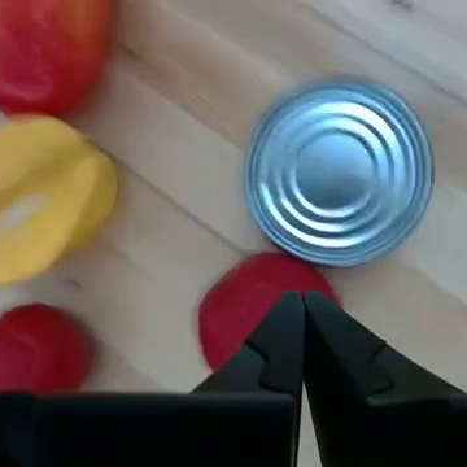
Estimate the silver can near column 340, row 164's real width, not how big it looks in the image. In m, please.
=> Approximately 0.081 m.
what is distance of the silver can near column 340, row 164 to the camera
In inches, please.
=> 7.2 in, roughly.
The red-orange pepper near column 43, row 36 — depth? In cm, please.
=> Roughly 19.6 cm from the viewpoint.
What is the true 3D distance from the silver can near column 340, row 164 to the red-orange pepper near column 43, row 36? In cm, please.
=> Looks like 15.1 cm.
